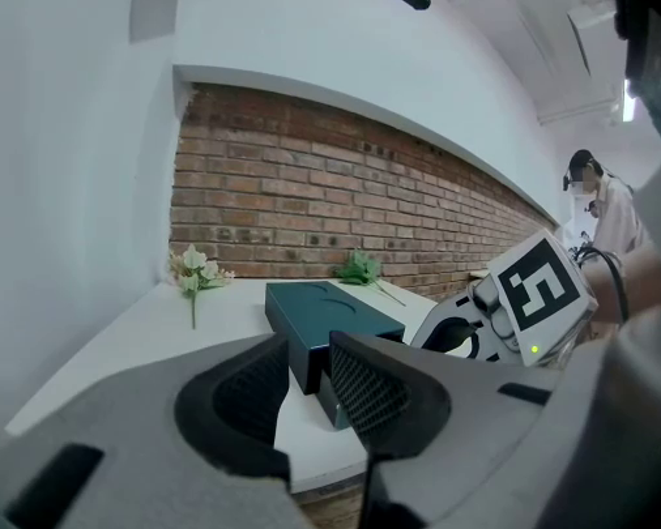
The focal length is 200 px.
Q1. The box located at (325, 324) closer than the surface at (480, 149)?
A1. yes

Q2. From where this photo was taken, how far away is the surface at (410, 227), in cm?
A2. 92.1 cm

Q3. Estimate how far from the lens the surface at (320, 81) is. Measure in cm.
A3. 47.4 cm

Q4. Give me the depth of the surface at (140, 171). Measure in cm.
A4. 31.1 cm

